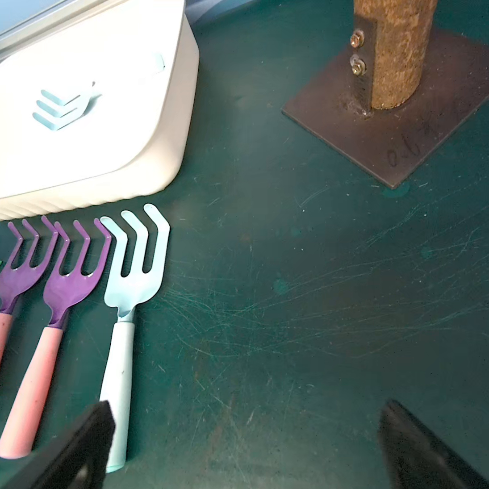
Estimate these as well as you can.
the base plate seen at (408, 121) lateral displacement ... Right 15 cm.
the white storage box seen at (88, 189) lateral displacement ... Left 16 cm.
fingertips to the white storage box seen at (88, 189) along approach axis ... 24 cm.
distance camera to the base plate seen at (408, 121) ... 26 cm.
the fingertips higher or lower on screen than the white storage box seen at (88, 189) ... Lower.
